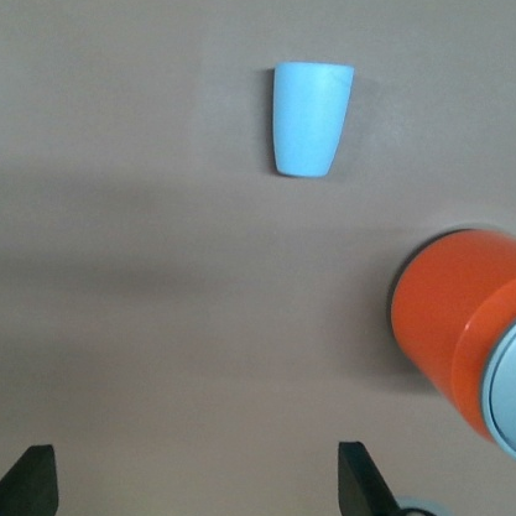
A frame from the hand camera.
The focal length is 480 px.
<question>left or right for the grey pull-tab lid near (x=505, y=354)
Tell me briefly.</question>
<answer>Going by the photo, right.</answer>
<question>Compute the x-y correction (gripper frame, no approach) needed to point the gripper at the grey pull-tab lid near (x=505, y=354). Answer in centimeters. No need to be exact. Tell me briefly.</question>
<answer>Shift 23 cm to the right and 3 cm down.</answer>
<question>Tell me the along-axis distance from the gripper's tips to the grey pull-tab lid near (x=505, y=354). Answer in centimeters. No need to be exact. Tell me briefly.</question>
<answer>20 cm ahead.</answer>
